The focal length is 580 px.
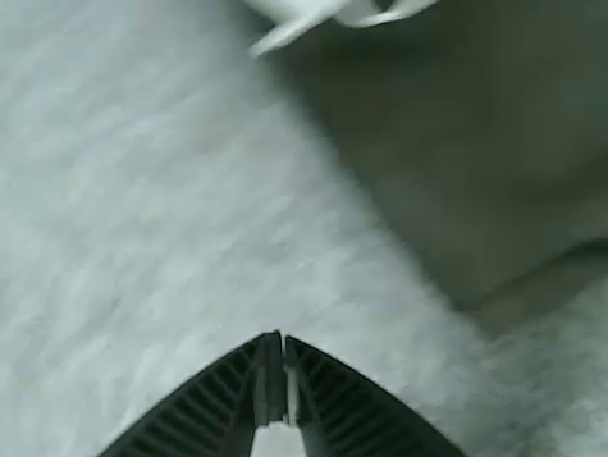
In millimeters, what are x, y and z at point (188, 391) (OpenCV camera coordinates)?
(-22, 30, 108)

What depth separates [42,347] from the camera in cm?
21.3

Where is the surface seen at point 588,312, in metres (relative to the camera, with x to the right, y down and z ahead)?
(0.101, 0.030, 0.203)

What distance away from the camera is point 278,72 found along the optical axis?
0.18m

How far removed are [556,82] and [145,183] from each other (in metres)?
0.14

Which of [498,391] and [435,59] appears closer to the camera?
[435,59]

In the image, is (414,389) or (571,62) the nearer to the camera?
(571,62)

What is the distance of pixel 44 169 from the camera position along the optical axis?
19.3 centimetres

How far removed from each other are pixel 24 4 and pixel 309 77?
8.8cm

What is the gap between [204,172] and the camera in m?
0.19

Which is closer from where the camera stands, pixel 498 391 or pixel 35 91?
pixel 35 91

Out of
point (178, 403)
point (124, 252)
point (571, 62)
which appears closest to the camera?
point (178, 403)

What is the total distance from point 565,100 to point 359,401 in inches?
5.02

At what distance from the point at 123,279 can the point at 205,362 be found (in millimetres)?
43

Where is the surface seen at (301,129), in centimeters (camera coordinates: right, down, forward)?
(-0.1, -3.2, 18.7)

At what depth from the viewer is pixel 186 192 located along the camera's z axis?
0.638ft

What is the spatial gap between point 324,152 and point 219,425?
109 mm

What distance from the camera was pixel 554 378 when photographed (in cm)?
21.1

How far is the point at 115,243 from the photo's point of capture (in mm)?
200

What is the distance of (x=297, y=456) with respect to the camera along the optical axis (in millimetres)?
223

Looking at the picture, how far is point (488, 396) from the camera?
0.21 metres

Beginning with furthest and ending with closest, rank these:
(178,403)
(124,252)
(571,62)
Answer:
(124,252) → (571,62) → (178,403)

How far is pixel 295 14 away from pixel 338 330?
0.11m
